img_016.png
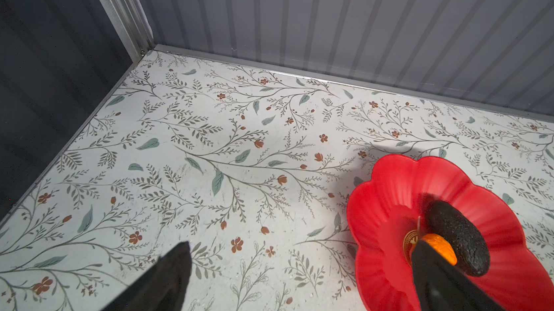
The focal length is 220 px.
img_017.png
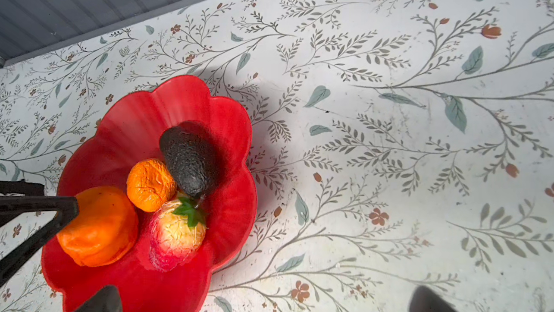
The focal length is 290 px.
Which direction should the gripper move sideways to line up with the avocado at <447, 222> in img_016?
right
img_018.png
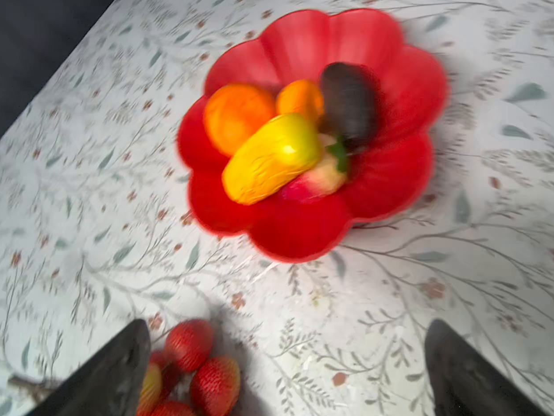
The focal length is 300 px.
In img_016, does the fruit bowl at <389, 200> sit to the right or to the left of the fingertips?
right
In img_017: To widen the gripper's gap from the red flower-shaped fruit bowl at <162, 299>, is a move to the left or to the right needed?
right
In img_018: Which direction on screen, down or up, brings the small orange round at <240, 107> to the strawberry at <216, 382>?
down
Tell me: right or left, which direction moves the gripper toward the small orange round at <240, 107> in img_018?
left
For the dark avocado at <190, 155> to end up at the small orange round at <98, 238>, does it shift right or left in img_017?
left
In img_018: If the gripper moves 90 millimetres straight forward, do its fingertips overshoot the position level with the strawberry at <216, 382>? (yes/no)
yes
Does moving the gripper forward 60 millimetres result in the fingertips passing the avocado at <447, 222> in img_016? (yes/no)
no
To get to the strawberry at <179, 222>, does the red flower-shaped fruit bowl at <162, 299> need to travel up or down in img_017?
up
